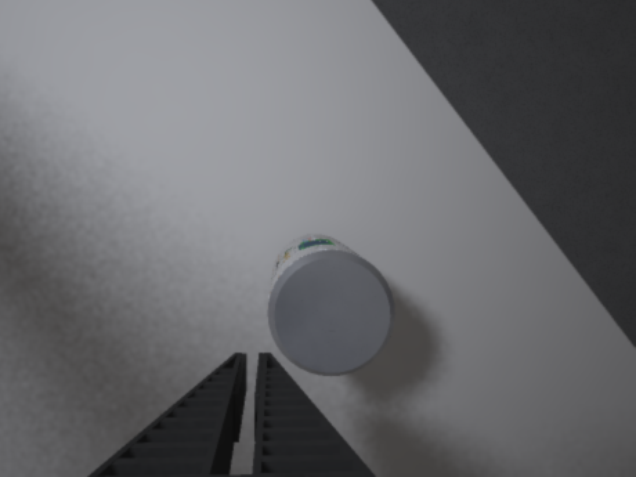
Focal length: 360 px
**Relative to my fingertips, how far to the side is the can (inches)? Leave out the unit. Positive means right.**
1.6

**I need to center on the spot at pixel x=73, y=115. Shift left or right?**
left

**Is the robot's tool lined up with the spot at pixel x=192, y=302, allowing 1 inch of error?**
no

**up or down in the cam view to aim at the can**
up

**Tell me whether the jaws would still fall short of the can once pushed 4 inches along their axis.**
no

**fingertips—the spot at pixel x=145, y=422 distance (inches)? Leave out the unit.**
8.6

